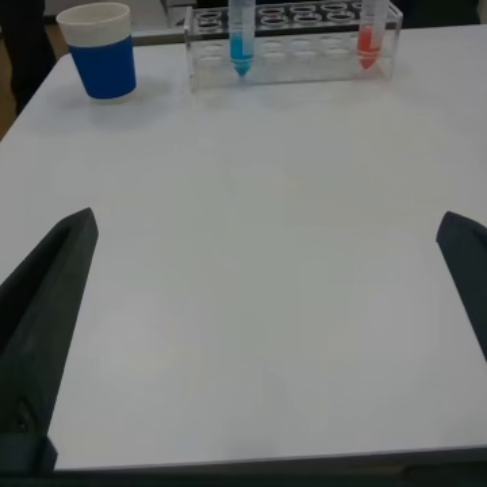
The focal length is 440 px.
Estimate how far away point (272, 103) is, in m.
0.485
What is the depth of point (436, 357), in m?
0.247
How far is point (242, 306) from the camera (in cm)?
28.2
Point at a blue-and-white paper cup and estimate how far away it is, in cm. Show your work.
Pixel: (95, 25)
Edge pixels: (72, 54), (131, 49)
Apparent span = √((131 − 72)² + (54 − 49)²) = 59 px
Physical span ≈ 6.3 cm
Distance = focal length × physical span ÷ apparent span = 440 × 6.3 ÷ 59 = 47.0 cm
